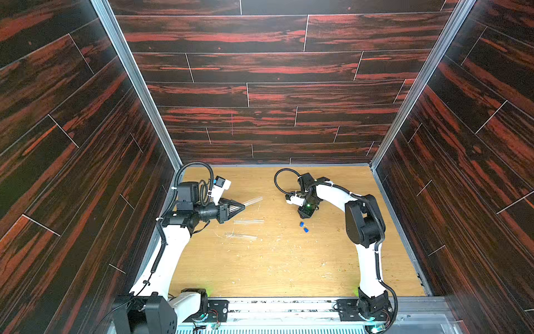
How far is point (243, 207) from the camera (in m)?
0.715
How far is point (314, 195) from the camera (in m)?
0.777
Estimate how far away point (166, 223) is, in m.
0.540
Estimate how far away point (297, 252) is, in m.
0.894
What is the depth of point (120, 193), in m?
0.773
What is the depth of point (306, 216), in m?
0.896
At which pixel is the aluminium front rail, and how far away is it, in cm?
(257, 315), 75.1 cm
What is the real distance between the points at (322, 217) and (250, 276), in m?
0.433
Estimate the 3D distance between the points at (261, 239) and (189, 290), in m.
0.361
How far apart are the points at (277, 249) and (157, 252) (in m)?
0.540
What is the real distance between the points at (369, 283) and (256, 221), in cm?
51.9
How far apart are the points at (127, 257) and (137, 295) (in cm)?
50.9
